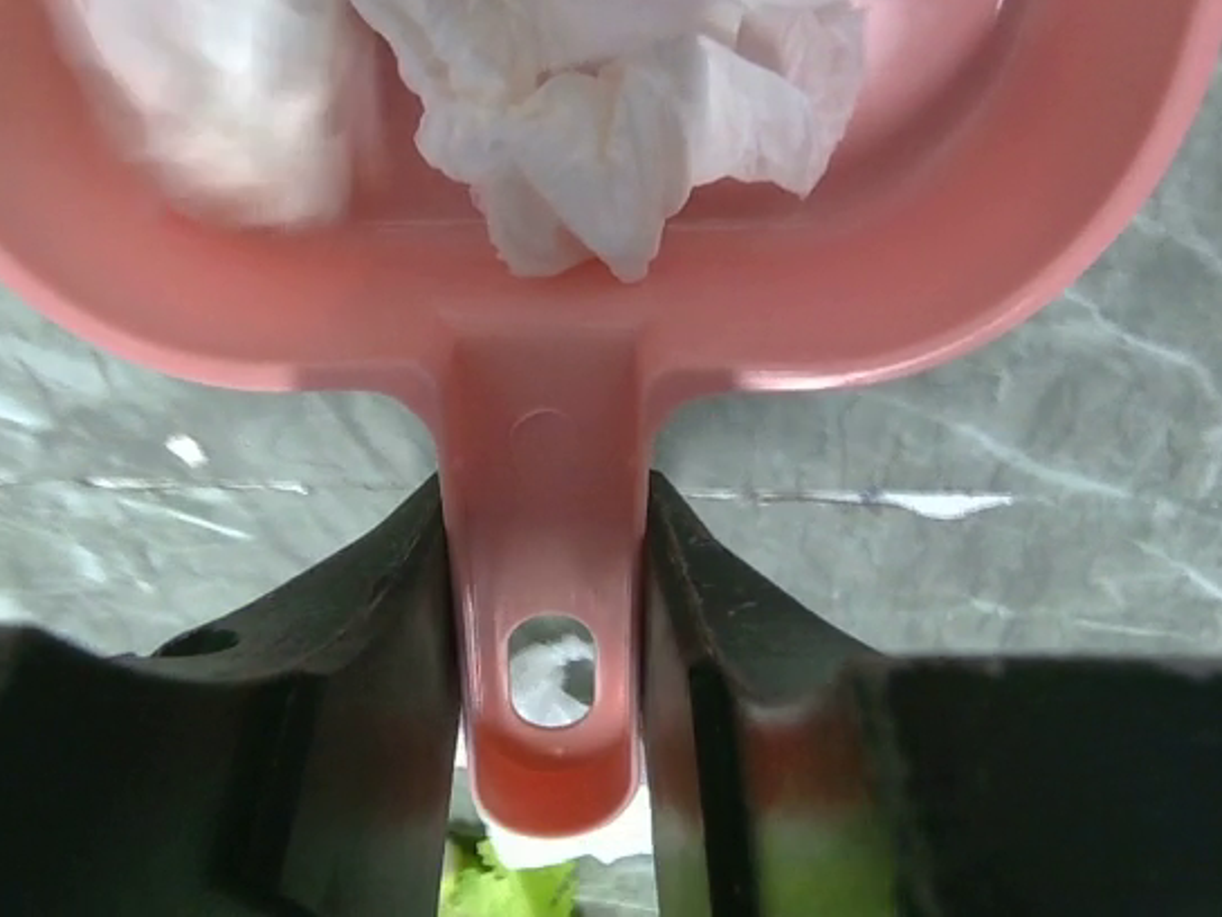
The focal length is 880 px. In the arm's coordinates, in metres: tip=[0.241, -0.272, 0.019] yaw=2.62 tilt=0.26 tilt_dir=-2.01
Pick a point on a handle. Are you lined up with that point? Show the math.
Handle: at (544, 583)
Going straight down, the gripper lands at: (559, 487)
Offset right in the picture ~ 0.000 m
Offset up in the picture ~ 0.007 m (as if seen from straight overhead; perspective puts the point's pixel below the landing spot)
Picture right, in the arm's axes = (cos(yaw), sin(yaw)) = (cos(2.62), sin(2.62)) = (-0.867, 0.498)
Picture up, in the arm's axes = (-sin(yaw), cos(yaw)) = (-0.498, -0.867)
Move = offset right * picture right + offset up * picture up = 0.000 * (-0.867, 0.498) + 0.007 * (-0.498, -0.867) = (-0.003, -0.006) m
New position = tip + move = (0.241, -0.272) + (-0.003, -0.006) = (0.238, -0.278) m
Length of the move = sqrt((-0.003)**2 + (-0.006)**2) = 0.007 m
Lined up (within 0.02 m)? 0.007 < 0.02, so yes
